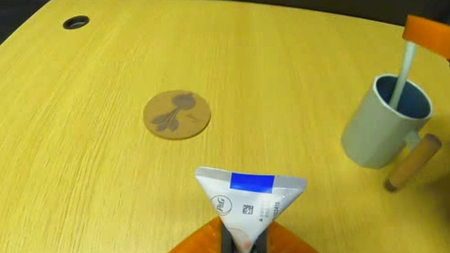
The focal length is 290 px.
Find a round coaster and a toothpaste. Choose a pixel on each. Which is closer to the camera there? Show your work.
Round coaster: pixel (177, 114), depth ≈ 35.3 cm
Toothpaste: pixel (251, 199), depth ≈ 12.5 cm
Comparison: 12.5 < 35.3
Answer: toothpaste
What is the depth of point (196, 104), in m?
0.369
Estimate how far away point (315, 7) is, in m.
0.656
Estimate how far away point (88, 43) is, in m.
0.446
